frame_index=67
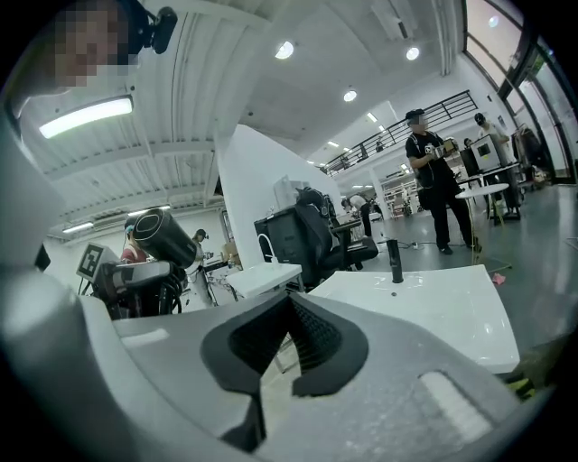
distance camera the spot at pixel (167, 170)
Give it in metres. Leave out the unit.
2.06
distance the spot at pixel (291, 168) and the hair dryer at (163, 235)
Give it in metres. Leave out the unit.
3.63
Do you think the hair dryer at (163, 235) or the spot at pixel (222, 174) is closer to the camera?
hair dryer at (163, 235)
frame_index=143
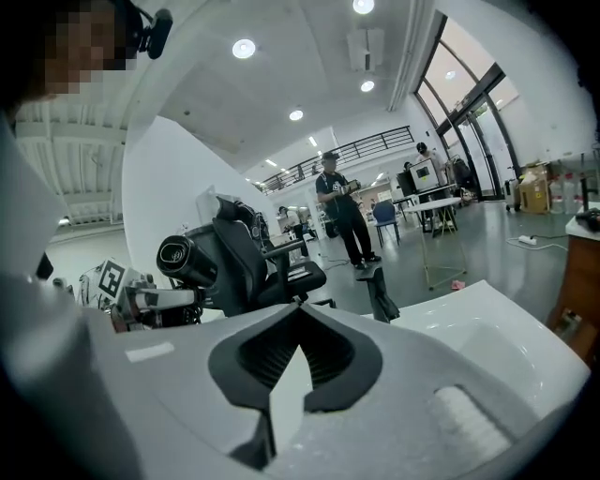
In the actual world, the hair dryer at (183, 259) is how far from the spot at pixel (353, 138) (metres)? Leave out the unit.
6.69
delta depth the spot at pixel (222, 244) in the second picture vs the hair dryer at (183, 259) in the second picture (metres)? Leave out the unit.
0.88
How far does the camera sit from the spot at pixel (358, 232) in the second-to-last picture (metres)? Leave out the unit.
3.55
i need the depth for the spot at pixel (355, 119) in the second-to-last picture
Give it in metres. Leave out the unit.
4.68
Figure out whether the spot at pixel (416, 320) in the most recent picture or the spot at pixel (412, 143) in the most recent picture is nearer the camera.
spot at pixel (416, 320) in the most recent picture
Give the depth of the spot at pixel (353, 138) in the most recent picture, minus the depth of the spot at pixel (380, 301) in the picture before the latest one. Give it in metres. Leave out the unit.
4.61
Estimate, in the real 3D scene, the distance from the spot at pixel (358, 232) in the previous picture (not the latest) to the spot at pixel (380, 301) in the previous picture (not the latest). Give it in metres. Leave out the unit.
3.53
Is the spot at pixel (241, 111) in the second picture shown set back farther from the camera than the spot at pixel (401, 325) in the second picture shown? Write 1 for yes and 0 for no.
1
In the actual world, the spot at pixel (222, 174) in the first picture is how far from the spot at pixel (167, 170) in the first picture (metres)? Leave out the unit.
1.68
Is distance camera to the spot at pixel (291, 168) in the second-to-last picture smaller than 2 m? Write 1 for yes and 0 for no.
0
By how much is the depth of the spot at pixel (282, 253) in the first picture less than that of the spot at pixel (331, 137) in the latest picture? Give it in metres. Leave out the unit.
3.75
